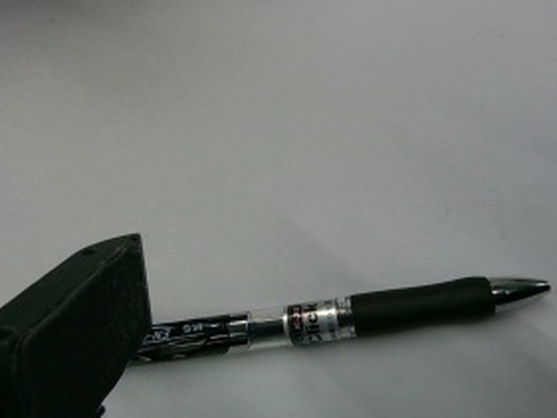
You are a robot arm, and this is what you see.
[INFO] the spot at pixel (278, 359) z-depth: 5.0 inches.
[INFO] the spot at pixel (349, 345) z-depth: 4.9 inches.
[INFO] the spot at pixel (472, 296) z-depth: 4.4 inches.
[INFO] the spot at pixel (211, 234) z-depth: 6.2 inches.
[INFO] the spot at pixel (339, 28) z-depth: 7.8 inches.
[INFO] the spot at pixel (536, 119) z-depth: 5.8 inches.
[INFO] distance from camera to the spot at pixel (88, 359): 2.8 inches.
